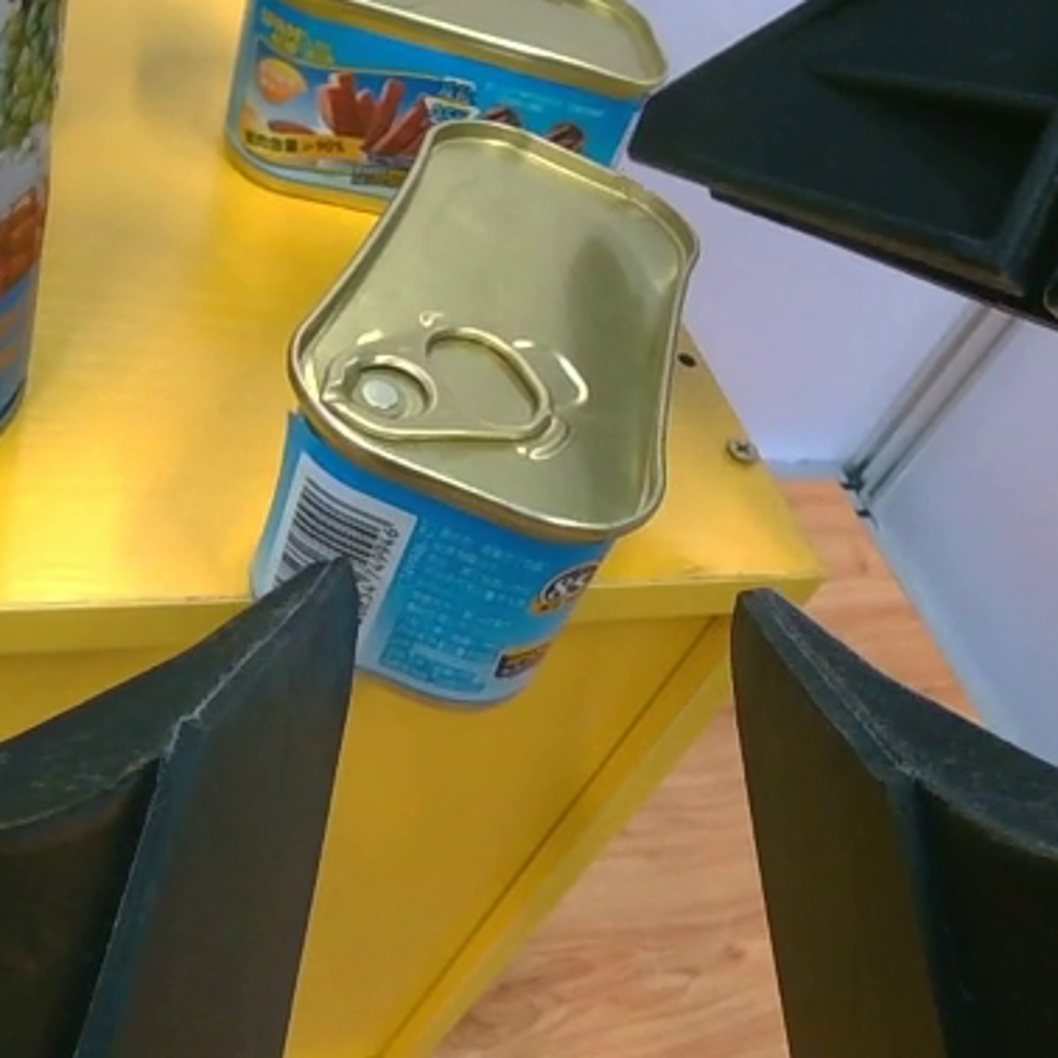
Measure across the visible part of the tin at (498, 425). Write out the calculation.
Real span ≈ 5.6 cm
Endpoints: (323, 304), (641, 523)
Span in pixels = √((641 − 323)² + (523 − 304)²) = 386 px
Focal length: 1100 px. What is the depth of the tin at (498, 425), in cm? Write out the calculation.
Depth = focal length × real span / span in pixels = 1100 × 5.6 / 386 = 16.0 cm
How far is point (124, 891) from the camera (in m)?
0.070
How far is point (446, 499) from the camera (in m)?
0.145
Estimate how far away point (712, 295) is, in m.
0.738
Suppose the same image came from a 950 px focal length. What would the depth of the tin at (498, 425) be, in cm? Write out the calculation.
Depth = focal length × real span / span in pixels = 950 × 5.6 / 386 = 13.8 cm
